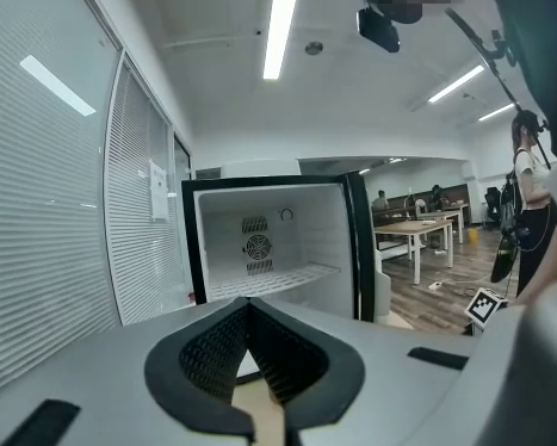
**Question:** camera to point (226, 194) distance pls
(A) 0.23 m
(B) 0.36 m
**Answer:** B

**Question:** Which of point (168, 274) and point (376, 184) is at the front, depth-wise?
(A) point (168, 274)
(B) point (376, 184)
**Answer:** A

**Question:** Could you check if point (239, 314) is closer to the camera than 0.04 m?
(A) No
(B) Yes
**Answer:** A

**Question:** How much distance separates the camera from point (227, 42)?
(A) 1.01 m
(B) 0.63 m
(C) 0.40 m
(D) 1.61 m
**Answer:** D

**Question:** Is point (390, 148) nearer to the camera than point (338, 253), or the other way round?
(A) point (338, 253)
(B) point (390, 148)
**Answer:** A

**Question:** Give an estimate of the distance between point (168, 274) and point (239, 314).
(A) 0.33 m
(B) 1.57 m
(C) 0.72 m
**Answer:** B

